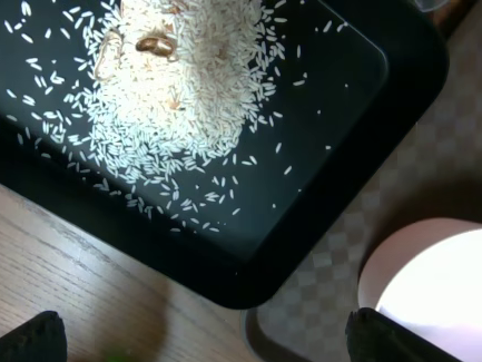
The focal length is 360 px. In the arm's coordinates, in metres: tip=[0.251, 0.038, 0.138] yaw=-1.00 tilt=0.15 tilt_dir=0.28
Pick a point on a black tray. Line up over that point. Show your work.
Black tray: pixel (383, 57)
Where the gripper would land: (193, 184)
Offset right in the image ≈ 0.111 m
Offset up in the image ≈ 0.078 m
Image right, in the arm's axes = (cos(yaw), sin(yaw)) = (cos(-1.00), sin(-1.00)) = (0.540, -0.841)
Image up, in the arm's axes = (-sin(yaw), cos(yaw)) = (0.841, 0.540)
Move = offset right × image right + offset up × image up = 0.111 × (0.540, -0.841) + 0.078 × (0.841, 0.540) = (0.126, -0.051) m
New position = tip + move = (0.251, 0.038) + (0.126, -0.051) = (0.377, -0.013) m
Distance to move = √(0.126² + (-0.051)²) = 0.136 m
Already lined up (within 0.02 m)? 0.136 ≥ 0.02, so no
